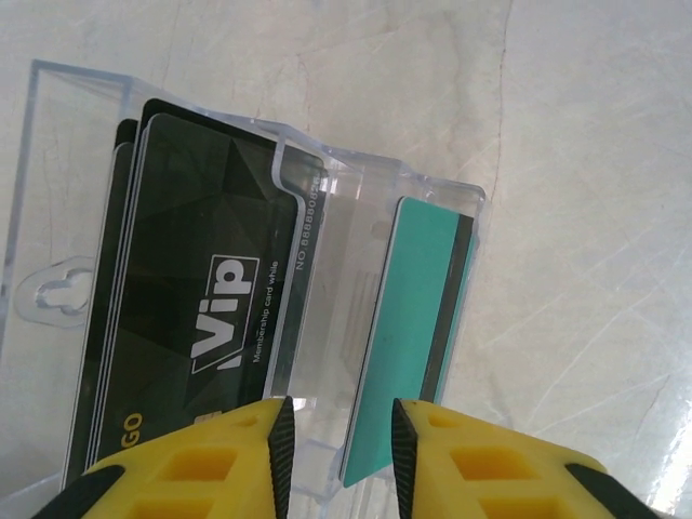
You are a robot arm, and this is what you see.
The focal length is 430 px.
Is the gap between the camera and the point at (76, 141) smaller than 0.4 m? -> yes
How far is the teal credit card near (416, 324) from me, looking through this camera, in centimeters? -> 13.2 cm
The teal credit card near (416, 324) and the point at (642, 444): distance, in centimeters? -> 9.7 cm
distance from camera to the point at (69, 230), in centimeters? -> 20.4 cm
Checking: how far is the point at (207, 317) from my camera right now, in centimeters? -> 10.2 cm
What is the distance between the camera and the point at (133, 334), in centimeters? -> 8.9 cm
